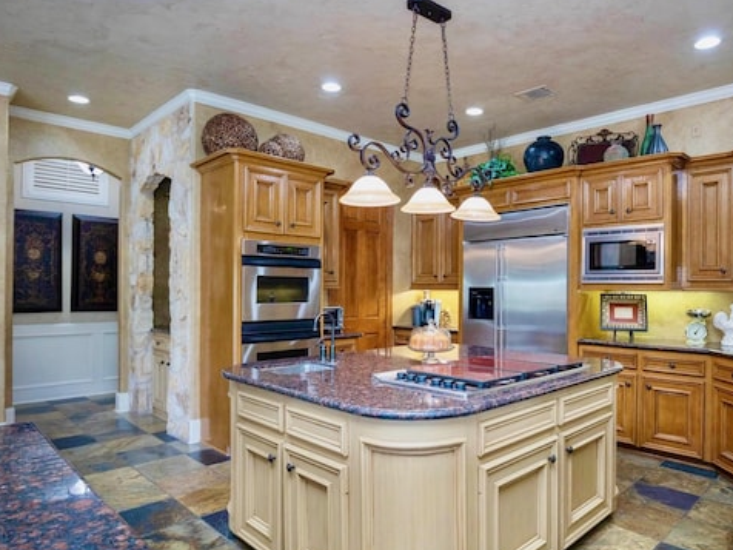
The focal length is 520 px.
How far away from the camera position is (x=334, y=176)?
5574 millimetres

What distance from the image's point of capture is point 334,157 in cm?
555

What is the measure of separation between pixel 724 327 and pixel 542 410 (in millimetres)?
2572

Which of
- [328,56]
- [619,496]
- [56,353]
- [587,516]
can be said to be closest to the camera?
[587,516]

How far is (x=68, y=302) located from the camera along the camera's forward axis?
647cm

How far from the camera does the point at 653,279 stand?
4.06 meters

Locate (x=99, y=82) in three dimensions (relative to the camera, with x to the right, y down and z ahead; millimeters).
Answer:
(-2119, -1538, 4399)

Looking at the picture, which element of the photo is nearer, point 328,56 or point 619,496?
point 619,496

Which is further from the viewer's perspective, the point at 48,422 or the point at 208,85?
the point at 48,422

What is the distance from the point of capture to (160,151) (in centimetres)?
509

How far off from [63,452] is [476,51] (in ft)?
14.6

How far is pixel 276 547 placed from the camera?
7.85ft

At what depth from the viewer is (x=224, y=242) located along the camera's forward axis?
169 inches

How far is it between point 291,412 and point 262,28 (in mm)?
2448

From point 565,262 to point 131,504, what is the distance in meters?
3.74

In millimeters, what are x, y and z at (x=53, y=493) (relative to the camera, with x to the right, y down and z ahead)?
(-641, 452, 1128)

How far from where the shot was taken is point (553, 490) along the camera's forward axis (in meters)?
2.32

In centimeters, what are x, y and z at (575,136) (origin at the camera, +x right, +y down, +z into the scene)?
(208, -138, 503)

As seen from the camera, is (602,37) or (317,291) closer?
(602,37)

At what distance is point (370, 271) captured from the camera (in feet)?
18.7

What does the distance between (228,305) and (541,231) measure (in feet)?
9.22

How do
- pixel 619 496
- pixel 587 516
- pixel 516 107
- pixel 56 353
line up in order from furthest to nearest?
pixel 56 353
pixel 516 107
pixel 619 496
pixel 587 516

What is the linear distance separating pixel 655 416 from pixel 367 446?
9.89 feet
